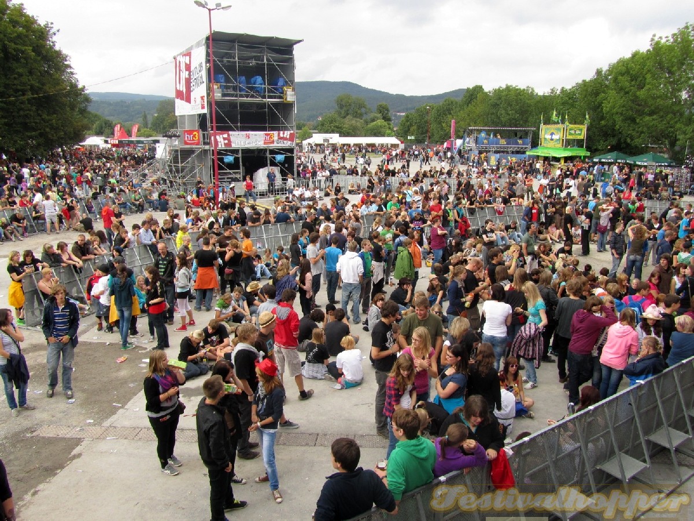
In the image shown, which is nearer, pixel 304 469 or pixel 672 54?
pixel 304 469

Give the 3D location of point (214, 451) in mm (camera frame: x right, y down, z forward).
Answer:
(-1152, 1660, 4449)

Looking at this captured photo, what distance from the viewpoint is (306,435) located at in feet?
21.0

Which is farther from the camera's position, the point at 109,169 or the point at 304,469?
the point at 109,169

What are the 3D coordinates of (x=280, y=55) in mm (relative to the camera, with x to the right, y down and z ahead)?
(-4055, -12518, 31375)

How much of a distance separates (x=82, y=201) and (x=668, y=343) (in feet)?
77.1

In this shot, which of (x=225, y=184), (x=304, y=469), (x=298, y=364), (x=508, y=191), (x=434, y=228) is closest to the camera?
(x=304, y=469)

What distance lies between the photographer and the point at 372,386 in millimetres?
7648

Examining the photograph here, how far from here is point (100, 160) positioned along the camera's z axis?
49.1m

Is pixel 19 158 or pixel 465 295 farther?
pixel 19 158

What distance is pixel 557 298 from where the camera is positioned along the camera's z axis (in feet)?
26.7

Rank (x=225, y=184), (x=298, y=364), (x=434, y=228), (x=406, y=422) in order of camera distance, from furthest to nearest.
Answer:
1. (x=225, y=184)
2. (x=434, y=228)
3. (x=298, y=364)
4. (x=406, y=422)

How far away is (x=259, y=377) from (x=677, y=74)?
4098 centimetres

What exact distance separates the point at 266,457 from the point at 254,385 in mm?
890

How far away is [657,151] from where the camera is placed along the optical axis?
151ft

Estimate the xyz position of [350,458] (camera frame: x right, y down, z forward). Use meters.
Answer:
(0.03, 1.36, 3.52)

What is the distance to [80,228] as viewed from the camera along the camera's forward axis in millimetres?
19688

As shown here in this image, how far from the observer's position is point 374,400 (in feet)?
23.8

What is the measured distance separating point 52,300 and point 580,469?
692 cm

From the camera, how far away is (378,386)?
6875mm

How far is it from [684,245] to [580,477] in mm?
7535

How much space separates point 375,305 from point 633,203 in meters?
12.5

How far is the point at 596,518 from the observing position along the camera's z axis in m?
4.98
